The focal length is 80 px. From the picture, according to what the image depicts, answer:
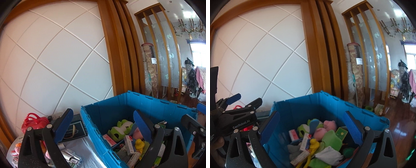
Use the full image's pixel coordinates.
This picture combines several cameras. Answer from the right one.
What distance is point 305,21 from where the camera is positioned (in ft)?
2.279

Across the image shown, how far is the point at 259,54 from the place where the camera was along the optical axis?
2.234 ft

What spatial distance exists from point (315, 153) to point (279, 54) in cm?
91.1

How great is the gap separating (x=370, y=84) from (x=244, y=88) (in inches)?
71.27

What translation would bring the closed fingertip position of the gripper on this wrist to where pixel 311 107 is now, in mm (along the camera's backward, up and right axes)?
(-523, -123, 3)

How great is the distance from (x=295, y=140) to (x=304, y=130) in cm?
10.5

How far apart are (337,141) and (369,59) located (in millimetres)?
1299

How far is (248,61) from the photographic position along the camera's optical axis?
2.112 ft

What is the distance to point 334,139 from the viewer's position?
0.937 feet

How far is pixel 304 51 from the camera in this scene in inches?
34.12

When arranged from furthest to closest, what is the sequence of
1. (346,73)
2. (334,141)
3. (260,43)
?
(346,73)
(260,43)
(334,141)

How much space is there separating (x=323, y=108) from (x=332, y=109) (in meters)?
0.146

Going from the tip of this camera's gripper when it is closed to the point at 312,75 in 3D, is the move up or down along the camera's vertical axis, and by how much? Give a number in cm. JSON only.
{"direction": "up", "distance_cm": 16.6}

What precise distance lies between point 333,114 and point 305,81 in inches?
21.62

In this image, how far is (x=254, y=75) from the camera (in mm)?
702

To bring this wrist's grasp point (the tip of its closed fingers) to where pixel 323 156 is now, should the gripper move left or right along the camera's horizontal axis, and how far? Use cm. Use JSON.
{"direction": "right", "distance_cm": 4.6}

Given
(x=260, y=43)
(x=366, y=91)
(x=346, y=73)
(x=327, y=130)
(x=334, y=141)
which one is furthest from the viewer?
(x=366, y=91)

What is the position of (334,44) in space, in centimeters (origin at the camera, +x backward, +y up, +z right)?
(-82.8, 53.4, 28.3)

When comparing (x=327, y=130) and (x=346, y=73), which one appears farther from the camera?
(x=346, y=73)

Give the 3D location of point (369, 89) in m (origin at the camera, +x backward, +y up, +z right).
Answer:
(-1.143, -0.018, 1.033)

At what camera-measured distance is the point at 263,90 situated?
76.6 cm

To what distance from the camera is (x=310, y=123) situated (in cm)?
38.2

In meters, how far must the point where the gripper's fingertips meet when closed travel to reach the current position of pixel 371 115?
0.267

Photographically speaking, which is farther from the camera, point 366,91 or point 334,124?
point 366,91

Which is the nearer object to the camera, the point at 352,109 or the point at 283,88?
the point at 352,109

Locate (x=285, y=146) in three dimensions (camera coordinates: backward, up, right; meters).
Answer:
(-0.311, -0.292, -0.133)

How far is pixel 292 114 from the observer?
1.984ft
